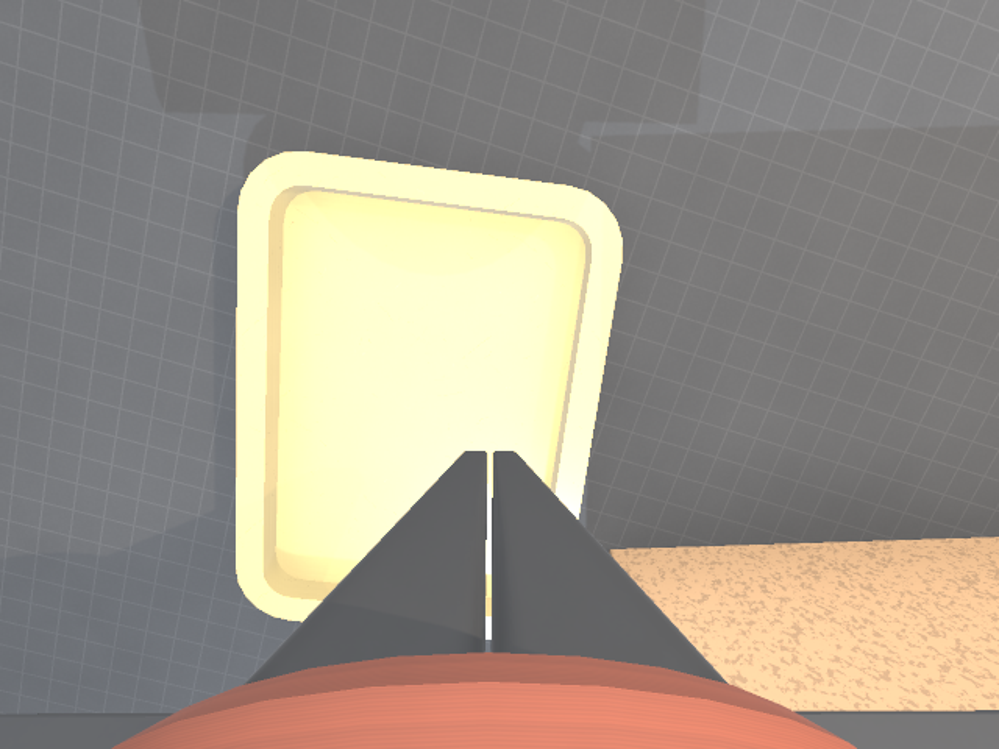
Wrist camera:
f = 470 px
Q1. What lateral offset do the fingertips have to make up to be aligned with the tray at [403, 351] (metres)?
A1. I'd say 0.024 m left.

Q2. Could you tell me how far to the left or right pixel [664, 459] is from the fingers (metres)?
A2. 0.052 m right, more or less.

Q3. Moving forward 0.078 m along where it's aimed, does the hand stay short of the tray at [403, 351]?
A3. No.

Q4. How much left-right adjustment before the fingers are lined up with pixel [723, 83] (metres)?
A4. Roughly 0.060 m right.

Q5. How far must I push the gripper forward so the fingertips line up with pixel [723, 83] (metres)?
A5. Approximately 0.072 m.

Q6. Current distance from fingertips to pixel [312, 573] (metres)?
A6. 0.087 m from the fingertips.

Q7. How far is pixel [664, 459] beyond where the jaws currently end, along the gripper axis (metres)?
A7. About 0.034 m along the axis.

